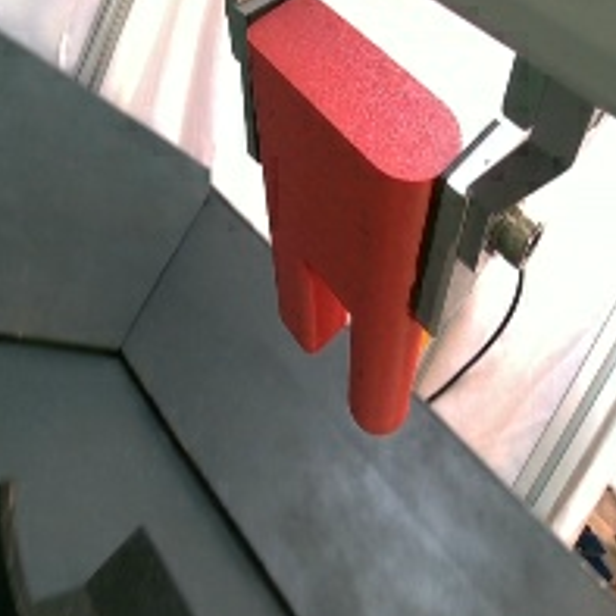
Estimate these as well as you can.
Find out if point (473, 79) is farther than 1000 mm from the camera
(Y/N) N
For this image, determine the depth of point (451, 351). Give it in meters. 0.587 m
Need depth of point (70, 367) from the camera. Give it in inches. 18.0 in
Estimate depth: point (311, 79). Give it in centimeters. 11.4 cm
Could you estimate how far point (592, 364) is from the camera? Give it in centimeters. 48.5 cm
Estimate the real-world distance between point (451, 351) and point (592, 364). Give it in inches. 6.0 in
